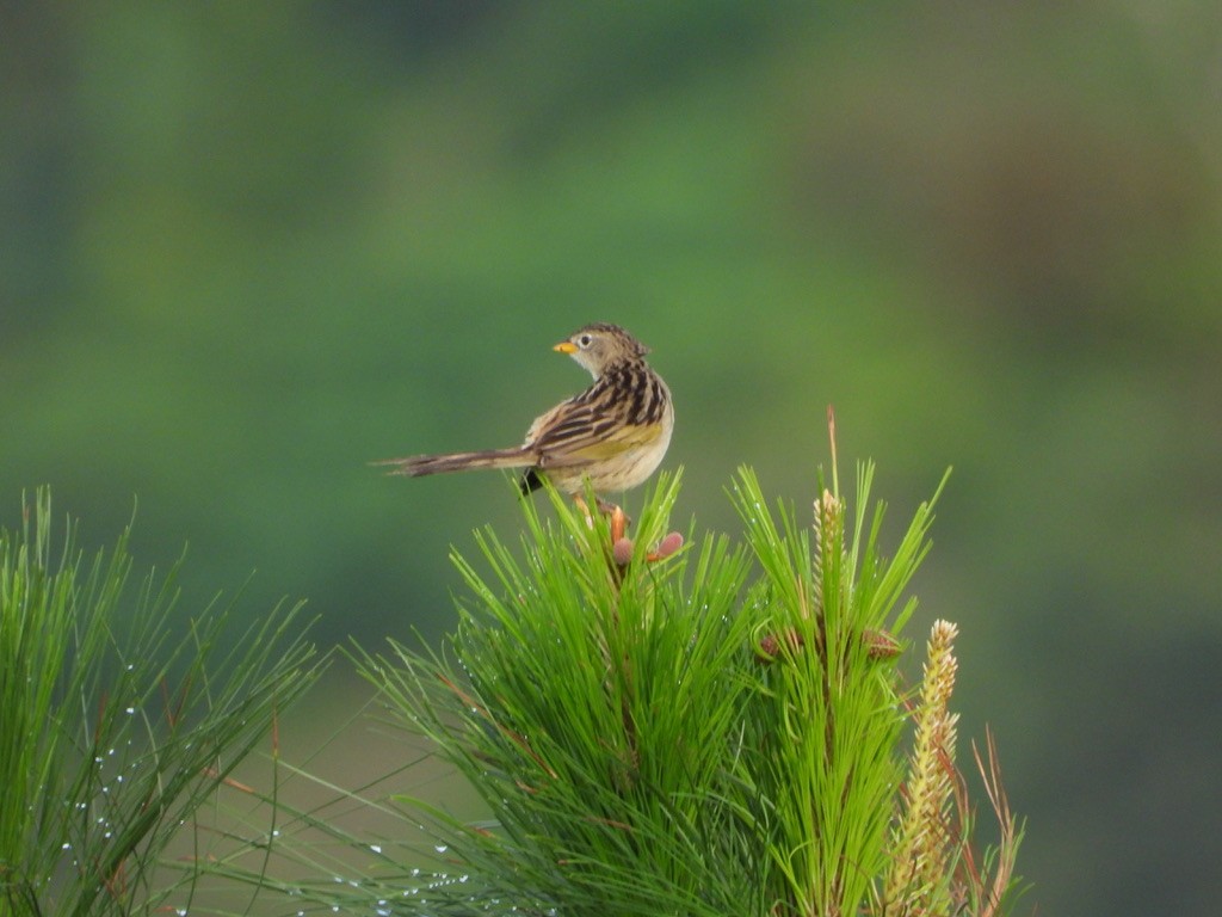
1. The small brown bird at pixel (582, 424) — depth (cm)? Answer in JSON.
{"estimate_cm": 104.7}
